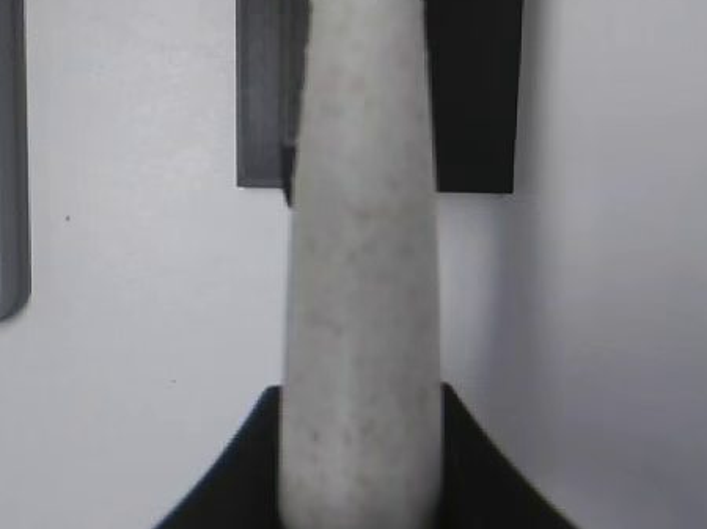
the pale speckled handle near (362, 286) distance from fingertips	1.8 inches.
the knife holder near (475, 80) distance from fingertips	4.9 inches.
